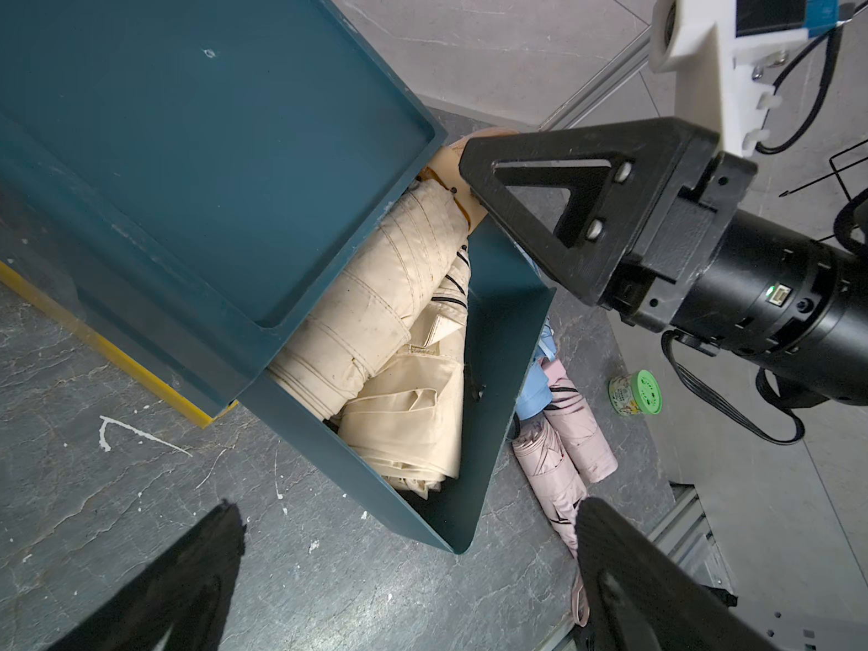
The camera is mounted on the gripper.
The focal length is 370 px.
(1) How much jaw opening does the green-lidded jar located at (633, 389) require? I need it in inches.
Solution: 3.1 in
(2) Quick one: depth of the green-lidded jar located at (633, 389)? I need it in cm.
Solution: 61.5 cm
